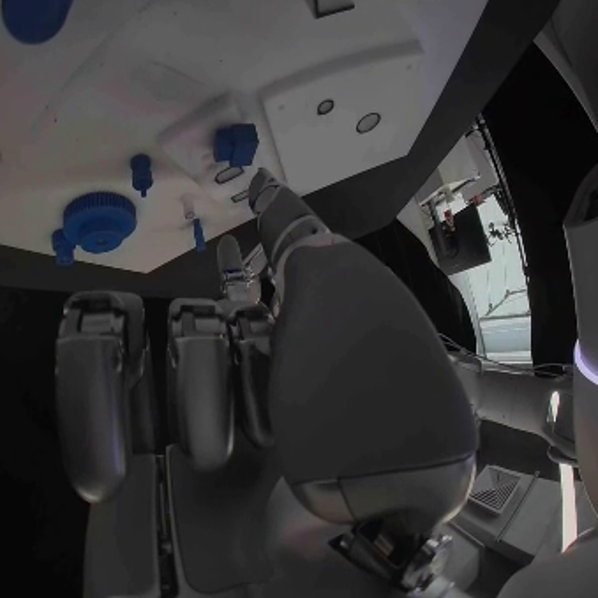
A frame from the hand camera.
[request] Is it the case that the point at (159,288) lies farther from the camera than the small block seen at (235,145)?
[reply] Yes.
